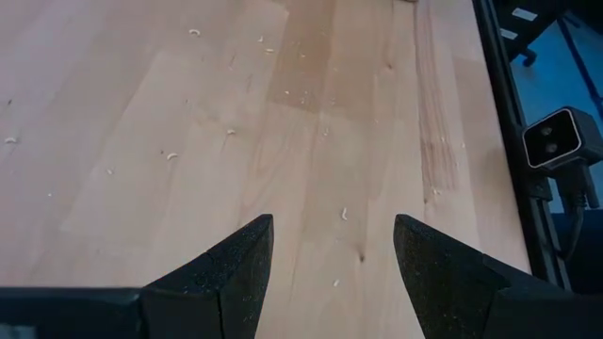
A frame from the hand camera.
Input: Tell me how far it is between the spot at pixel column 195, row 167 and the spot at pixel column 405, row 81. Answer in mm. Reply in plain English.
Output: Straight-line distance, the spot at pixel column 195, row 167 to the spot at pixel column 405, row 81: 220 mm.
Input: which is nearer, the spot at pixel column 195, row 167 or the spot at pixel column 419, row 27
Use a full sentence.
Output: Of the spot at pixel column 195, row 167 and the spot at pixel column 419, row 27, the lower depth value goes to the spot at pixel column 195, row 167.
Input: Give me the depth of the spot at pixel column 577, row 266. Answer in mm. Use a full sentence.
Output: The spot at pixel column 577, row 266 has a depth from the camera of 248 mm.
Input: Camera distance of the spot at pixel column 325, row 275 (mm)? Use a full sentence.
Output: The camera is separated from the spot at pixel column 325, row 275 by 201 mm.
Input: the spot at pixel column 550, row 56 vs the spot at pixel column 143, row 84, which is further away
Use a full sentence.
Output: Between the spot at pixel column 143, row 84 and the spot at pixel column 550, row 56, the one that lies farther from the camera is the spot at pixel column 550, row 56.
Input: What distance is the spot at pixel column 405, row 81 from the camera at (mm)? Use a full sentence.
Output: The spot at pixel column 405, row 81 appears at a camera distance of 308 mm.
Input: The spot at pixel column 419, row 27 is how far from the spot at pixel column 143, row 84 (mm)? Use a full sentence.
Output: Measured in 3D, the distance from the spot at pixel column 143, row 84 to the spot at pixel column 419, row 27 is 306 mm.
